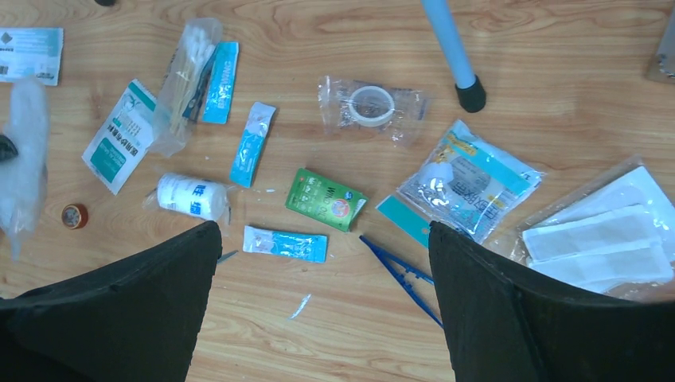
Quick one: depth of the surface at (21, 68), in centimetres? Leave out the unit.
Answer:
36.2
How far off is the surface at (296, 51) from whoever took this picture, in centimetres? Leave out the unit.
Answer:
30.0
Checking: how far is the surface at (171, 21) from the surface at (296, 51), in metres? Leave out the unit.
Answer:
0.133
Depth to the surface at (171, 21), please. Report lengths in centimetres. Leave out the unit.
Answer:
32.6
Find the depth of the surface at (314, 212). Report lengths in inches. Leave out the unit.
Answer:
11.0
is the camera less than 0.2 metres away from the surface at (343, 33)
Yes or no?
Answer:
no
